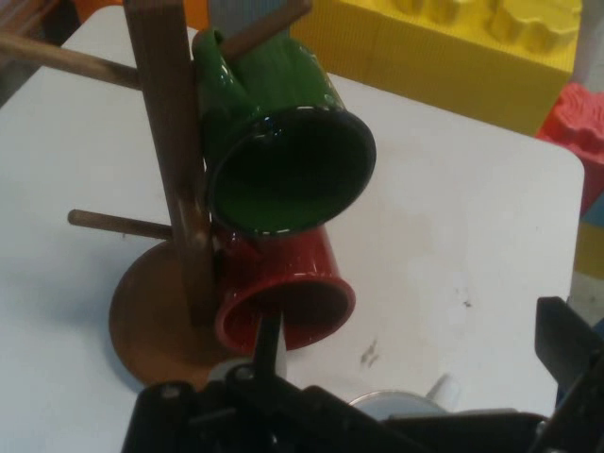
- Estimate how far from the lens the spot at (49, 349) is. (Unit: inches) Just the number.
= 17.4
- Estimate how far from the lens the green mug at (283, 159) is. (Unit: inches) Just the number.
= 13.1
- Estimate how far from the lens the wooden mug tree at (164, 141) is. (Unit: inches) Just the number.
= 10.8
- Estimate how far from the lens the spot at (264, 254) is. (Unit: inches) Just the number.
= 14.4
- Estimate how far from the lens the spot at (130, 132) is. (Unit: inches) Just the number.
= 22.6
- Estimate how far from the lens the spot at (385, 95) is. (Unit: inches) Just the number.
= 25.0
